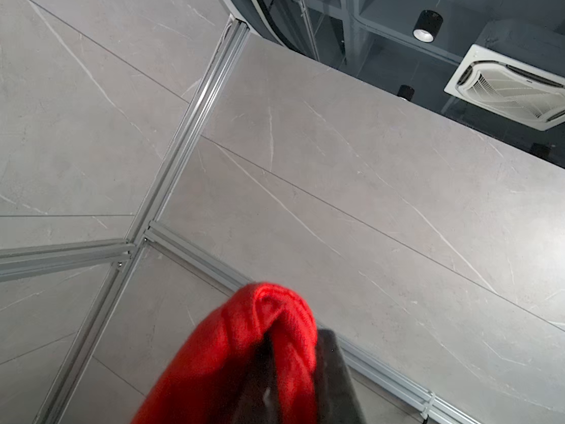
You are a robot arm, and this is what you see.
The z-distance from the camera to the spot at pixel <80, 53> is 46 centimeters.
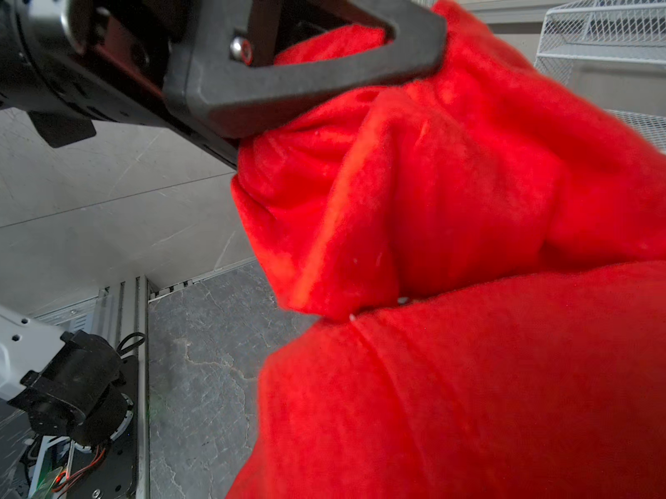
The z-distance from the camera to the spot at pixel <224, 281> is 61 centimeters.
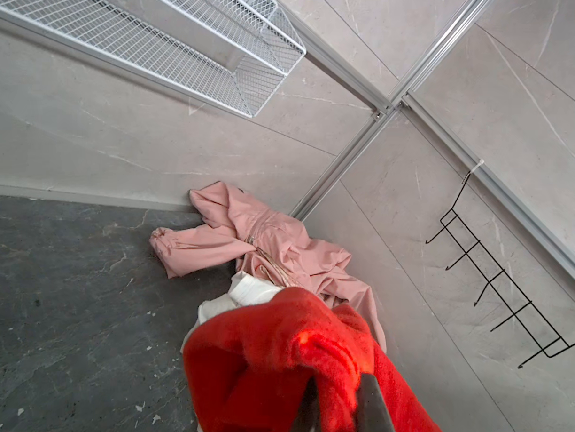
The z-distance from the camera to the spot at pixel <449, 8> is 68 centimeters.
